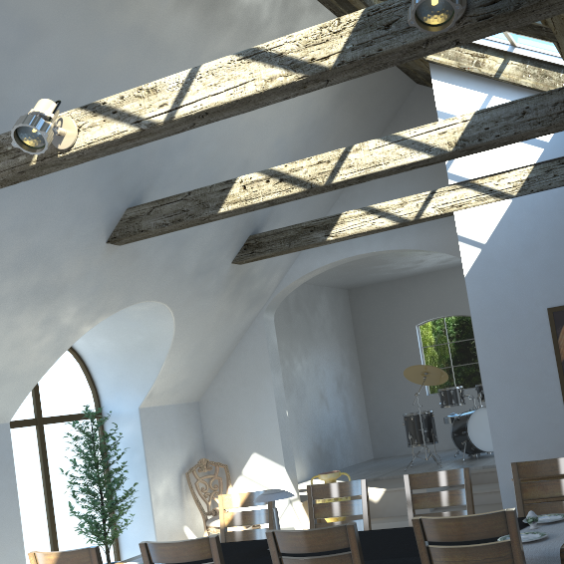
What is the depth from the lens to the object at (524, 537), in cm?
442.1
